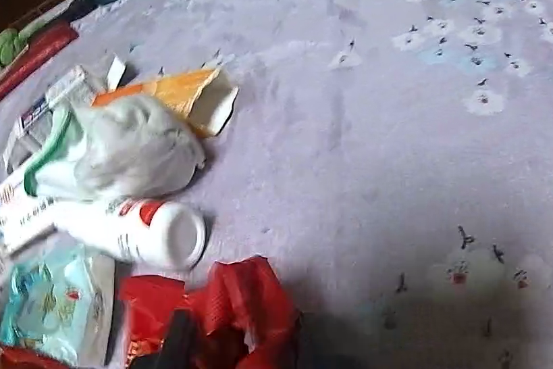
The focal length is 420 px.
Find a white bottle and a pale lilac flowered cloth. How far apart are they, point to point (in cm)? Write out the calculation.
White bottle: at (150, 232), depth ≈ 16.7 cm
Pale lilac flowered cloth: at (477, 153), depth ≈ 15.2 cm
Gap across the image ≈ 14.0 cm
Depth gap = 16.7 − 15.2 = 1.5 cm
Straight-line distance = √(gap across the image² + depth gap²) = √(14.0² + 1.5²) = 14.1 cm
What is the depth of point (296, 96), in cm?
22.2
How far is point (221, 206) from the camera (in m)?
0.198
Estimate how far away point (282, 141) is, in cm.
20.6
